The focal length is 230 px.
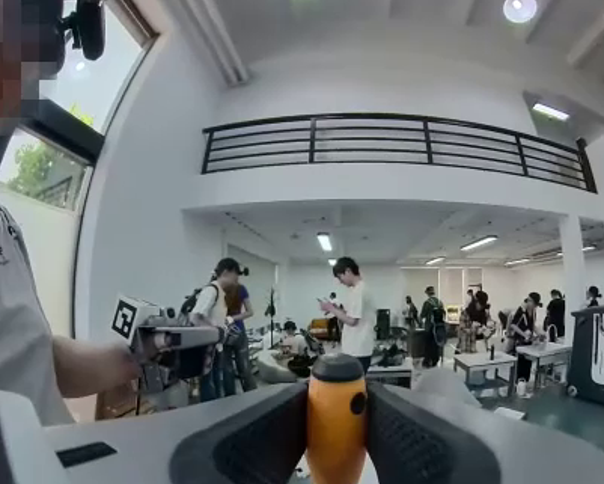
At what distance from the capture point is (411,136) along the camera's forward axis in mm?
2717

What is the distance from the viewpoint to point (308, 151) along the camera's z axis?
113.91 inches

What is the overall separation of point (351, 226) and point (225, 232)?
7.470 feet

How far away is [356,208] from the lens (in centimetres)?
340.0

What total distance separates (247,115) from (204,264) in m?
2.305

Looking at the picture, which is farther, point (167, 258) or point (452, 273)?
point (452, 273)

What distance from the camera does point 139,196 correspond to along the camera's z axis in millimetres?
2218

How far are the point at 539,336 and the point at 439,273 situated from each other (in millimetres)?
3806

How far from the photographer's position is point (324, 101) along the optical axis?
3133mm

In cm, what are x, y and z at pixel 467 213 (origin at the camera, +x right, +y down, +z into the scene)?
(233.1, -47.9, 277.0)

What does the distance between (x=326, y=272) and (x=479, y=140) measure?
4.942 metres

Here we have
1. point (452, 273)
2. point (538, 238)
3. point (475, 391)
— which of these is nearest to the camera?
point (475, 391)

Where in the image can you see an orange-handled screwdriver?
(335, 430)

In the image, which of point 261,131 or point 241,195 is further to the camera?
point 261,131

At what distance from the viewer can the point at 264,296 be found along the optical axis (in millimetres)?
5850

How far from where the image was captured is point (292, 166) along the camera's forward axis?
8.859 ft

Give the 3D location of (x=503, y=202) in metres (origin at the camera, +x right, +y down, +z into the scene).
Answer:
(2.381, -0.560, 2.132)

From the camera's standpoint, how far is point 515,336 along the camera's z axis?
7.310ft
